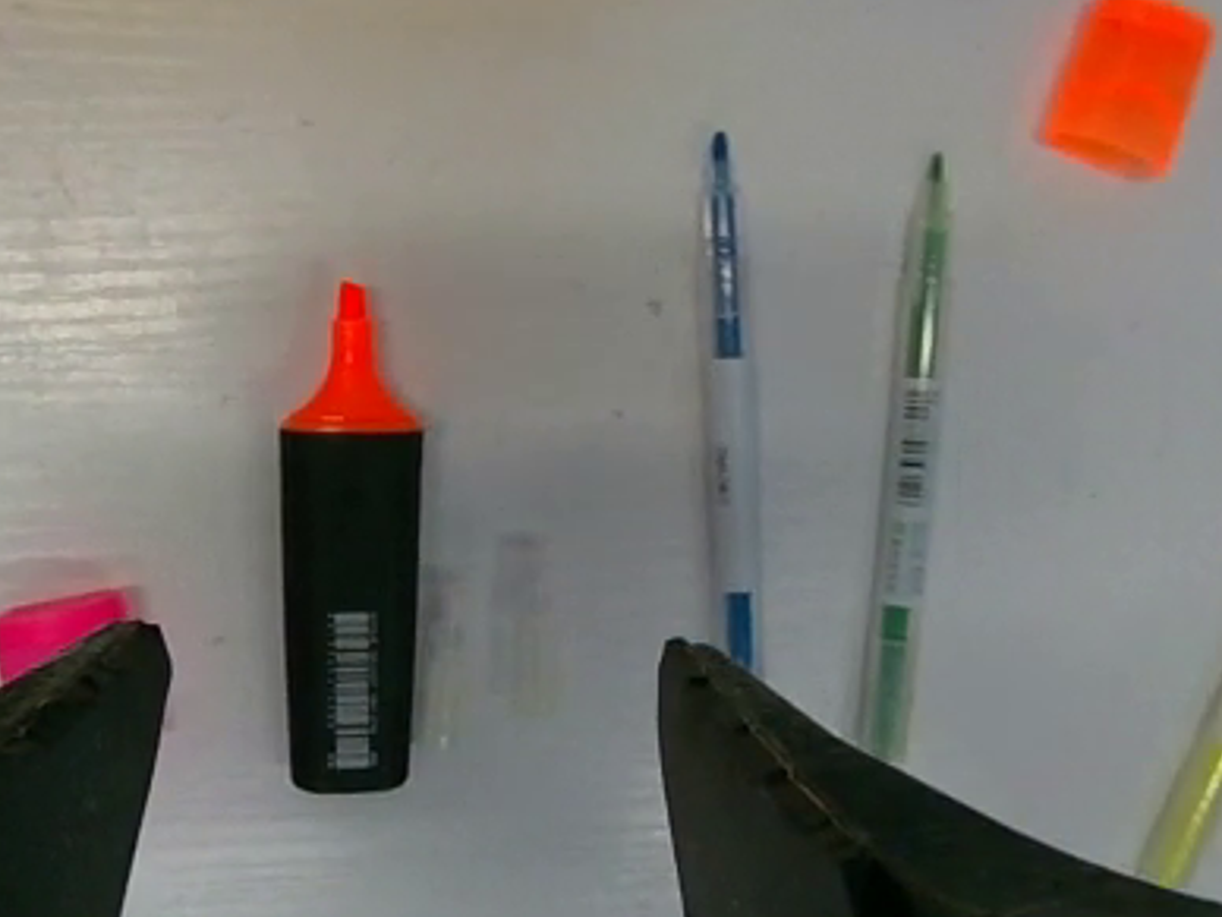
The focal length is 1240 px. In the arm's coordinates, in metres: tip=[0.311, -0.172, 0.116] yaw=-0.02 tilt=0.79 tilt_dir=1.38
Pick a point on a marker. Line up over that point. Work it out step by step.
Marker: pixel (351, 445)
Going straight down, the gripper lands at: (343, 558)
Error right in the image ≈ 0.002 m
Error up in the image ≈ 0.022 m
Image right, in the arm's axes = (cos(yaw), sin(yaw)) = (cos(-0.02), sin(-0.02)) = (1.000, -0.020)
Image up, in the arm's axes = (-sin(yaw), cos(yaw)) = (0.020, 1.000)
Move = error right · image right + error up · image up = 0.002 · (1.000, -0.020) + 0.022 · (0.020, 1.000) = (0.002, 0.022) m
Target = tip + move = (0.311, -0.172) + (0.002, 0.022) = (0.313, -0.150) m
Distance to move = √(0.002² + 0.022²) = 0.022 m
Lined up already (within 0.02 m)? 0.022 ≥ 0.02, so no
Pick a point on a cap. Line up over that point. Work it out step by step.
Cap: pixel (1116, 118)
Going straight down, the gripper lands at: (343, 558)
Error right in the image ≈ 0.159 m
Error up in the image ≈ 0.089 m
Image right, in the arm's axes = (cos(yaw), sin(yaw)) = (cos(-0.02), sin(-0.02)) = (1.000, -0.020)
Image up, in the arm's axes = (-sin(yaw), cos(yaw)) = (0.020, 1.000)
Move = error right · image right + error up · image up = 0.159 · (1.000, -0.020) + 0.089 · (0.020, 1.000) = (0.161, 0.086) m
Target = tip + move = (0.311, -0.172) + (0.161, 0.086) = (0.472, -0.086) m
Distance to move = √(0.161² + 0.086²) = 0.183 m
Lined up already (within 0.02 m)? 0.183 ≥ 0.02, so no
